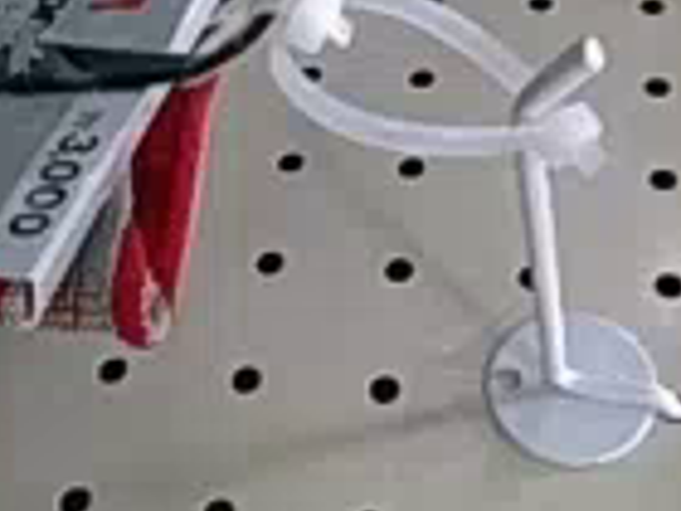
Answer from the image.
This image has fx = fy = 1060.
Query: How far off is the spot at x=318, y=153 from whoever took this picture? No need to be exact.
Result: 0.25 meters.
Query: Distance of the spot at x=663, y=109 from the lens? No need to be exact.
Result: 0.25 meters.
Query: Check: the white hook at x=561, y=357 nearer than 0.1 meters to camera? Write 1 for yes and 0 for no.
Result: 0
